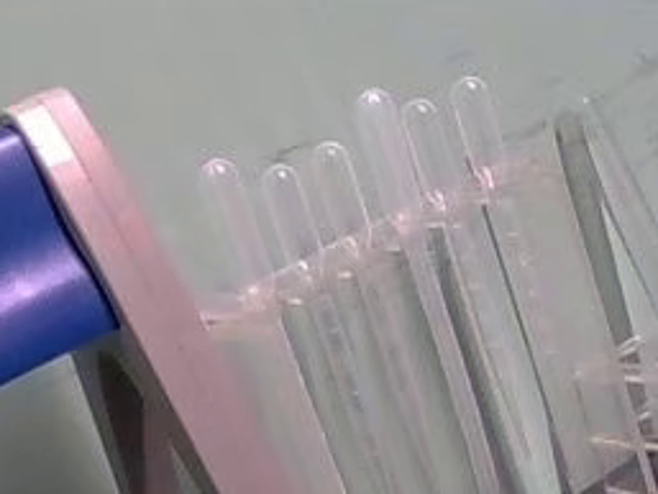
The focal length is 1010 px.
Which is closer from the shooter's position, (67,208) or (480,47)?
(67,208)

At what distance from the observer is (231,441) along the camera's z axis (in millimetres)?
313

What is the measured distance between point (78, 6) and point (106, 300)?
0.712 feet

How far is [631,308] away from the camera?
643mm

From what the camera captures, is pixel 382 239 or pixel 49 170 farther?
pixel 382 239

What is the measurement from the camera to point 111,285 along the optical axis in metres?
0.301

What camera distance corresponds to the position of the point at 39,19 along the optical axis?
0.464 metres

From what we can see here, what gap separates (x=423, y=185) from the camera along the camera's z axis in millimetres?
556

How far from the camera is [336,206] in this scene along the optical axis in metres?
0.533

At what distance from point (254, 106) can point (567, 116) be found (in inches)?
7.84

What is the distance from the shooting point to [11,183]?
298 mm

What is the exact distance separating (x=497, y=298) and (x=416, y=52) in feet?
0.458

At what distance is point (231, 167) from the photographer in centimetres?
50.3

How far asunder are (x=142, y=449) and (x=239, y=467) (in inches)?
3.44

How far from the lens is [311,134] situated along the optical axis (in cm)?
53.6

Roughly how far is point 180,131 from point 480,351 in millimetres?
202

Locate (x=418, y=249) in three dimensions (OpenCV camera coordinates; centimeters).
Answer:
(4.5, 0.2, 54.6)

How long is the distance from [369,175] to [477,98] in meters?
0.085

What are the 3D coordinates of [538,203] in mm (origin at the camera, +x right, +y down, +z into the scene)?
(114, -22, 598)

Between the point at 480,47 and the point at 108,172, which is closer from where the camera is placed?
the point at 108,172

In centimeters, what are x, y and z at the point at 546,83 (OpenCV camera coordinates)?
(12.0, -9.1, 62.2)
